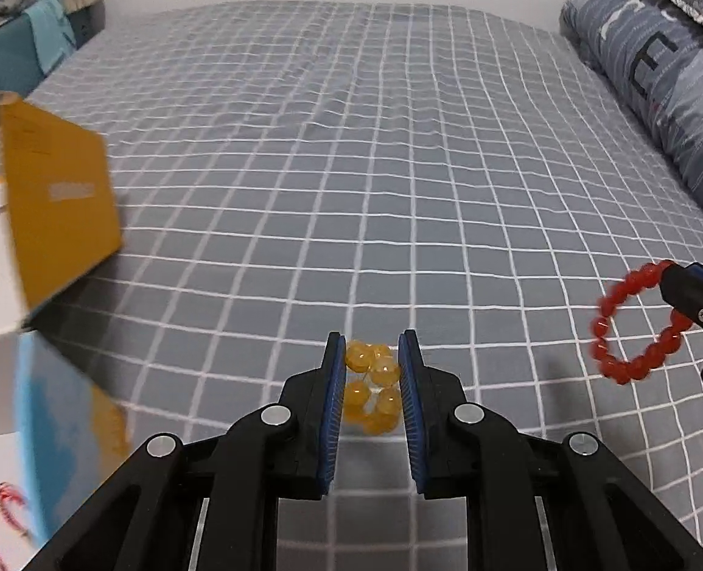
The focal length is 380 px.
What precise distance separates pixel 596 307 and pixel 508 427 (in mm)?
302

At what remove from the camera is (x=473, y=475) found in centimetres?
6.6

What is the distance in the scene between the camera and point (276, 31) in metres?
0.693

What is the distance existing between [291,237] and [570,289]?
27.1 centimetres

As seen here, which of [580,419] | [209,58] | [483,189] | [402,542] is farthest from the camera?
[209,58]

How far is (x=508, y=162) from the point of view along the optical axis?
1.492 feet

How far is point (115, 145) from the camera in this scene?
18.18 inches

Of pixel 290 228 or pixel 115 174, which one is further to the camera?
pixel 115 174

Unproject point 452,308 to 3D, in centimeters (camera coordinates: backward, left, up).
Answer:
(-30.0, -8.3, -1.9)

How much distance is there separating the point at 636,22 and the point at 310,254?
825 millimetres

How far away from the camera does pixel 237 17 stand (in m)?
0.727

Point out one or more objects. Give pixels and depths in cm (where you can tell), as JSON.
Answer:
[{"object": "yellow lid", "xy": [56, 197], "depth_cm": 18.6}, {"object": "grey checked bedsheet", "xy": [373, 161], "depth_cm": 43.7}, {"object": "yellow bead bracelet", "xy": [371, 385]}]

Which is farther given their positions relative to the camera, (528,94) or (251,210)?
(528,94)

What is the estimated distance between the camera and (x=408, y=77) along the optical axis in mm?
599

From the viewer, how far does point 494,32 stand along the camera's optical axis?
2.326 feet

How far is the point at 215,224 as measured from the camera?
356mm

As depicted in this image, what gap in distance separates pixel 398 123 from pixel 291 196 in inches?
8.68

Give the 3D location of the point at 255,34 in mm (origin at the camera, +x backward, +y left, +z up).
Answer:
(-685, 225, 558)
